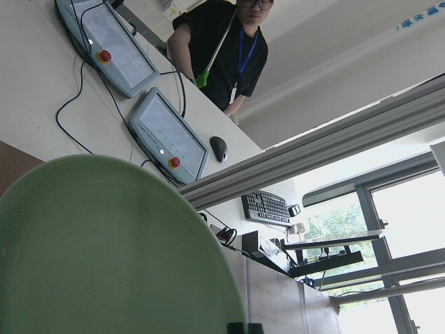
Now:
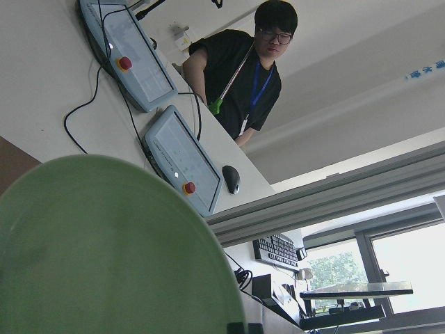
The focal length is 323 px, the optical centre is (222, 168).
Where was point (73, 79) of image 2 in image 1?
[59, 78]
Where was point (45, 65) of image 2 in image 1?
[33, 69]
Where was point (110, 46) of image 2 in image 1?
[90, 41]
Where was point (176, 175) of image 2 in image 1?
[161, 151]
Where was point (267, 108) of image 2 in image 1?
[255, 75]
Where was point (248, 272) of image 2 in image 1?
[233, 230]
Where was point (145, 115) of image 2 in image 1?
[129, 101]
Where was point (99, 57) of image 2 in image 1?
[81, 53]
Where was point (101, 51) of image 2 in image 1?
[82, 48]
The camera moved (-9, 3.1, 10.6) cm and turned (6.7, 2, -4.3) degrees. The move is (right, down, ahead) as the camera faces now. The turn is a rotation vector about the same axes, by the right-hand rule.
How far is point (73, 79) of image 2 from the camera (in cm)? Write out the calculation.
Match in image 1: (59, 78)
Lens distortion: small
With the camera's turn undone = (59, 78) rotated by (-6.7, -2, 4.3) degrees = (55, 104)
Disparity in y = 104 − 79 = 25 px
Pixels from centre = 104 − 168 = -64 px
Depth = (focal length × move down − pixels from centre × move ahead) / disparity = (323 × 3.1 − (-64) × 10.6) / 25 = (1001.3 − (-678.4)) / 25 = 1679.7 / 25 = 67.2 cm
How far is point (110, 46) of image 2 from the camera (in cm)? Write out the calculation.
Match in image 1: (90, 41)
Lens distortion: small
With the camera's turn undone = (90, 41) rotated by (-6.7, -2, 4.3) degrees = (91, 72)
Disparity in y = 72 − 46 = 26 px
Pixels from centre = 72 − 168 = -96 px
Depth = (focal length × move down − pixels from centre × move ahead) / disparity = (323 × 3.1 − (-96) × 10.6) / 26 = (1001.3 − (-1017.6)) / 26 = 2018.9 / 26 = 77.7 cm
